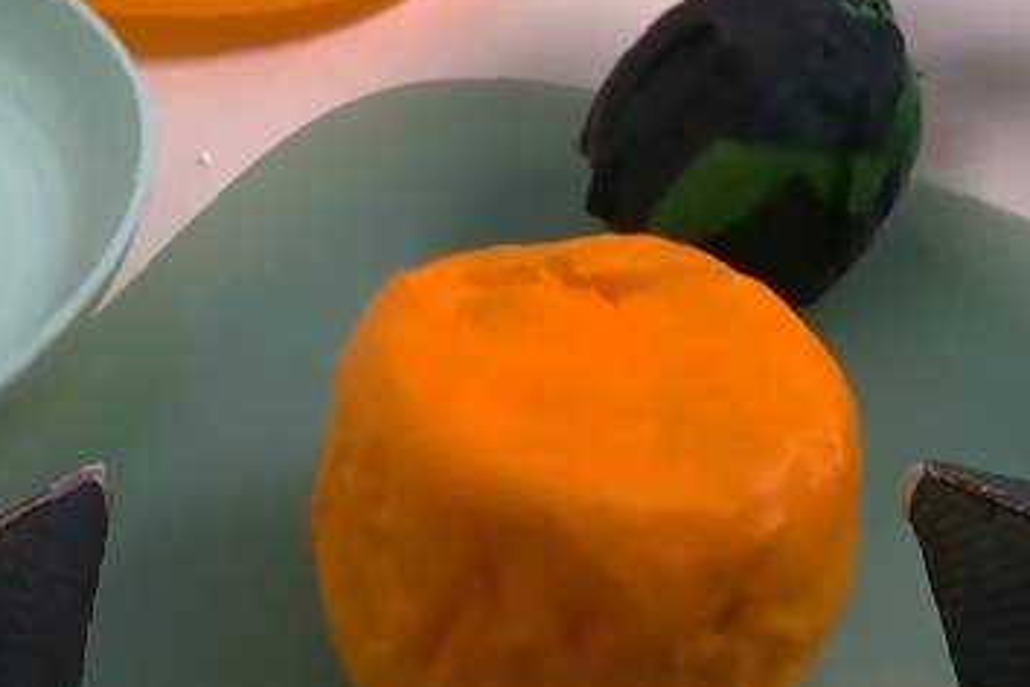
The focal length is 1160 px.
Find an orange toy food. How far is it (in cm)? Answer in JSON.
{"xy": [583, 513], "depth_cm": 11.2}
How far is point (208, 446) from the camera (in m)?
0.187
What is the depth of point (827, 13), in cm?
19.3
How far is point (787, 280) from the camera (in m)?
0.205
